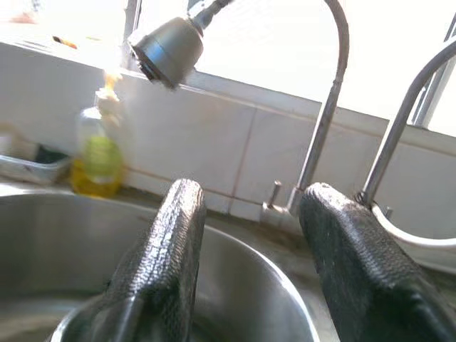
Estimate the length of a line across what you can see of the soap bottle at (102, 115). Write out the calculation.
True span ~ 18.9 cm
Edges: (94, 196), (107, 71)
Span in the image = sqrt((107 - 94)**2 + (196 - 71)**2) = 126 px
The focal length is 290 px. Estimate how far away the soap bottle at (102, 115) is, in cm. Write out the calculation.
Depth = focal length * true span / span in the image = 290 * 18.9 / 126 = 43.5 cm
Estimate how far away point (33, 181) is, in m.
0.433
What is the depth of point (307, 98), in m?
0.531
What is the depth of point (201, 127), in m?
0.479
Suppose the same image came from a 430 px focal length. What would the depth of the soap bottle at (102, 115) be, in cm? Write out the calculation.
Depth = focal length * true span / span in the image = 430 * 18.9 / 126 = 64.5 cm
